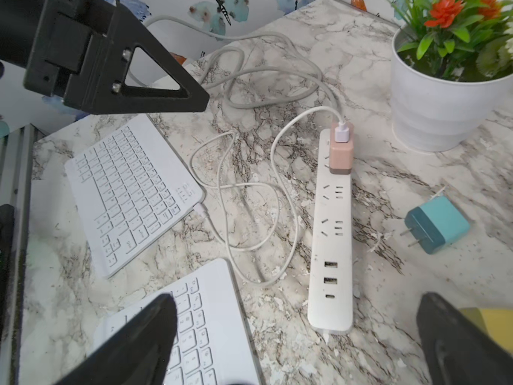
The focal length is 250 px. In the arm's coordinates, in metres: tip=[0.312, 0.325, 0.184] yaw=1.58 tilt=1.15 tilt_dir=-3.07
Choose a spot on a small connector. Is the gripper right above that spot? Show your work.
Small connector: at (201, 209)
Going straight down, the gripper lands at: (319, 354)
Gap right in the image ≈ -0.145 m
Gap up in the image ≈ 0.146 m
Image right, in the arm's axes = (cos(yaw), sin(yaw)) = (cos(1.58), sin(1.58)) = (-0.009, 1.000)
Image up, in the arm's axes = (-sin(yaw), cos(yaw)) = (-1.000, -0.009)
Move = gap right × image right + gap up × image up = -0.145 × (-0.009, 1.000) + 0.146 × (-1.000, -0.009) = (-0.145, -0.146) m
Target = tip + move = (0.312, 0.325) + (-0.145, -0.146) = (0.167, 0.179) m
Length of the move = √((-0.145)² + (-0.146)²) = 0.206 m
Lined up (within 0.02 m)? 0.206 ≥ 0.02, so no
